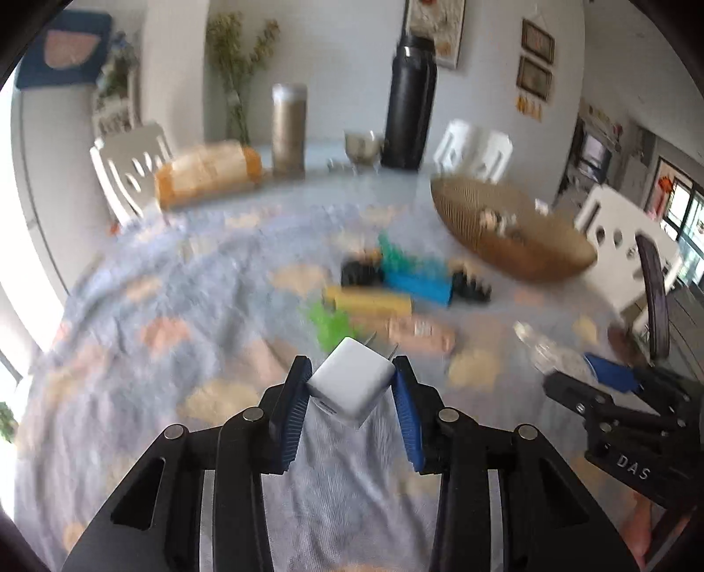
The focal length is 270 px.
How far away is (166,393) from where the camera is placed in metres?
0.150

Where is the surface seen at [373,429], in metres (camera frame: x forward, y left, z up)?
(0.155, -0.015, -0.085)

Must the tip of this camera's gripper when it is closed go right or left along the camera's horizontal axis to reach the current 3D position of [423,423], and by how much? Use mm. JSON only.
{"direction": "right", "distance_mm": 22}

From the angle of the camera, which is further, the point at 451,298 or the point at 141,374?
the point at 451,298

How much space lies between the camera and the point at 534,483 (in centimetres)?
4.2

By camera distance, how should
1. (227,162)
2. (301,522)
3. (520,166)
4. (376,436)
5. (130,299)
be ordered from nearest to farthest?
(301,522) < (376,436) < (130,299) < (227,162) < (520,166)

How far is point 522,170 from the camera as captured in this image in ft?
3.829

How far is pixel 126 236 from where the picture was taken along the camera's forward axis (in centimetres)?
30.3

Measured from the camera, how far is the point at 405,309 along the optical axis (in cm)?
23.0

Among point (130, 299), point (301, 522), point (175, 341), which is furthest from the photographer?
point (130, 299)

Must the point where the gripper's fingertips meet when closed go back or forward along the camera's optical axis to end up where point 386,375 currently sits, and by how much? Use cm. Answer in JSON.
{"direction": "back", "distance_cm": 2.9}

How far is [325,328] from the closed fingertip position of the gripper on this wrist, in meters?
0.079

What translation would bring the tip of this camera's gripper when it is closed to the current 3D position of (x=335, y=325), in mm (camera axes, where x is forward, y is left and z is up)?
(76, 10, 11)

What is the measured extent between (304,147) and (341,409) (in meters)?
0.538

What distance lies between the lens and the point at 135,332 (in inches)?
7.28

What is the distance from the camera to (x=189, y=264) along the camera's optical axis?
0.861 feet

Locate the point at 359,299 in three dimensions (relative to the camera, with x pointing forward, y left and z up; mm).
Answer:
(232, -9, -5)

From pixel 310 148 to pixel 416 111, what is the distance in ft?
1.254

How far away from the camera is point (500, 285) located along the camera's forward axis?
0.288 metres

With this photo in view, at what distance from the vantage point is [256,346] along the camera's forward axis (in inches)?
7.70

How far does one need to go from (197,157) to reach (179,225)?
14.4 cm

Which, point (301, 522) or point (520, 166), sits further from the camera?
point (520, 166)

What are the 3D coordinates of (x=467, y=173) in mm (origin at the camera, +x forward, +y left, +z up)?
(804, -407, 415)

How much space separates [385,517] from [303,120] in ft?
1.932

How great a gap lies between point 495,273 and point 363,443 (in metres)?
0.263

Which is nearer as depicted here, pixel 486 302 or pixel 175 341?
pixel 175 341

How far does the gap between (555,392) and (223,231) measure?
37.8 cm
